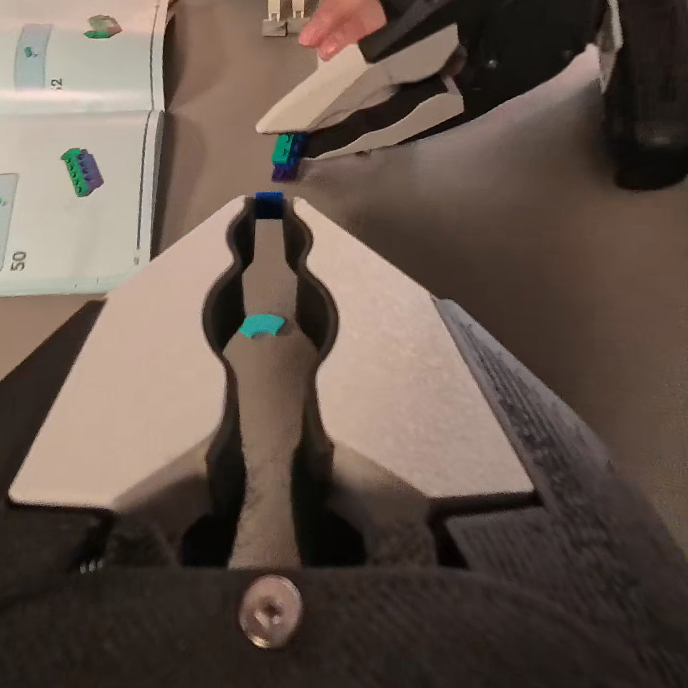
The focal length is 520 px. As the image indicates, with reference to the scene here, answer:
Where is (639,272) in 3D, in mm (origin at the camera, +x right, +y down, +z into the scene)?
(141, -39, 275)

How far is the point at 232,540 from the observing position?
194 mm

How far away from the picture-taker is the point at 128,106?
0.919ft

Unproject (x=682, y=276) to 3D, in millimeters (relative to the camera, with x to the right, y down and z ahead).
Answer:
(162, -37, 277)

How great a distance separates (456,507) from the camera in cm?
7.0

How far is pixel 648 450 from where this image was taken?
234mm

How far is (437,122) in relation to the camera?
27.4 centimetres

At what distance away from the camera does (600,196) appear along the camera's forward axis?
29.6 centimetres

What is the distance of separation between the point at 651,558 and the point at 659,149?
0.179m

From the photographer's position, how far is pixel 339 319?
0.306 ft

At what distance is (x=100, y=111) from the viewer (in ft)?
0.909

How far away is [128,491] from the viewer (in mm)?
66

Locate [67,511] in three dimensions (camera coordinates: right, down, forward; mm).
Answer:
(-34, 19, 63)
